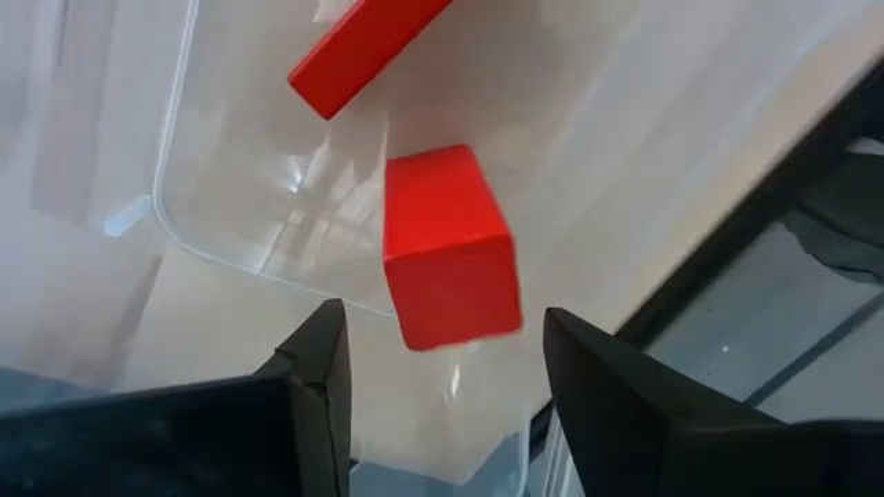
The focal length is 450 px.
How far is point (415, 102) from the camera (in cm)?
14.7
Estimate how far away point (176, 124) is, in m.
0.143
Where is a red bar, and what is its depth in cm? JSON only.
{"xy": [362, 55], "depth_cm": 11.2}
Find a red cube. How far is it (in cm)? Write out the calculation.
Location: (448, 247)
Edge pixels: (383, 259), (510, 234)
Apparent size = sqrt((510 - 383)^2 + (259 - 234)^2) = 129 px
True size: about 2.9 cm
Distance = focal length * true size / apparent size = 450 * 2.9 / 129 = 10.1 cm
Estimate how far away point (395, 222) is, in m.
0.113
